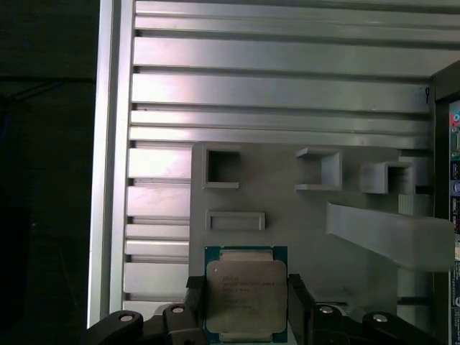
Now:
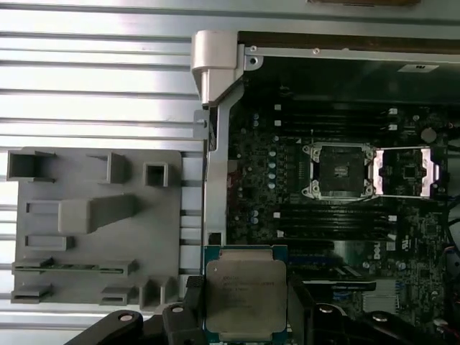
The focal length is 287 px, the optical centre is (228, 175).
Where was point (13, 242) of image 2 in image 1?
[181, 266]
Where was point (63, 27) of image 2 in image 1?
out of view
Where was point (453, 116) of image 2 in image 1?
out of view
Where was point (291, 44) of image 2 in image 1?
out of view
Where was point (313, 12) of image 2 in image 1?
out of view
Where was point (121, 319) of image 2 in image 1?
on the gripper
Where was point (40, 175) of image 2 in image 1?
[219, 178]
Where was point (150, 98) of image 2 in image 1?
[354, 80]
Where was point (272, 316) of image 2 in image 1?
moved
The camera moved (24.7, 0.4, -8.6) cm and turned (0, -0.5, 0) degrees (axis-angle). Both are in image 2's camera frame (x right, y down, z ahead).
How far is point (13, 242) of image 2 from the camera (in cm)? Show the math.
Same point in image 1: (181, 266)
Lens distortion: small
Without the rotation = (181, 266) rotated by (0, 0.5, 0) degrees = (184, 266)
Disparity in x = 184 - 13 = 171 px
Pixels from centre = 184 - 228 = -44 px
Depth = (focal length * move right - pixels from centre * move ahead) / disparity = (287 * 24.7 - (-44) * (-8.6)) / 171 = (7088.9 - 378.4) / 171 = 6710.5 / 171 = 39.2 cm
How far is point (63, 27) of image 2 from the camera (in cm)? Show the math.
Same point in image 1: out of view, so can't triangulate
Depth by eye: about 39.4 cm
